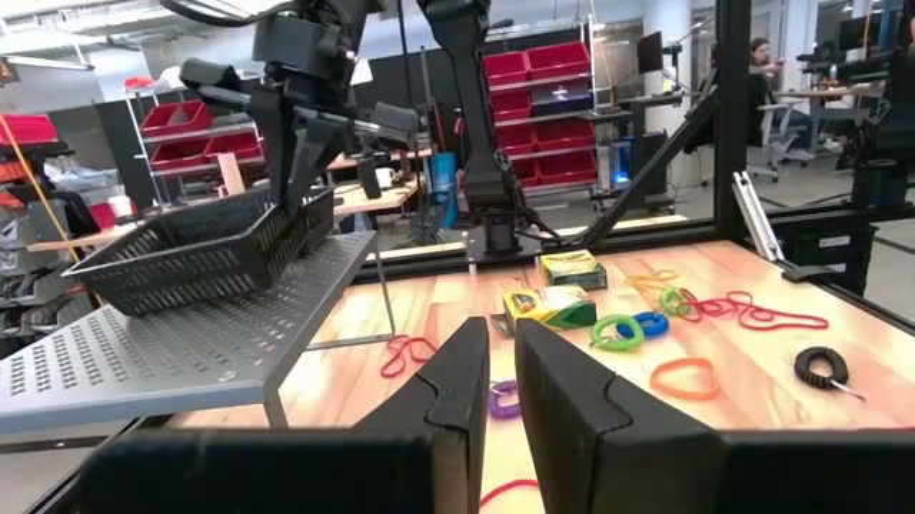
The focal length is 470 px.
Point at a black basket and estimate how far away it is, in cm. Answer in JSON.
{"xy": [210, 252], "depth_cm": 33.3}
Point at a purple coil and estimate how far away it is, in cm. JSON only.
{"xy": [503, 387], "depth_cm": 43.6}
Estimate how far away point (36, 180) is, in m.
2.091
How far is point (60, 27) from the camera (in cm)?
405.7
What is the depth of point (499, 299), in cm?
64.8
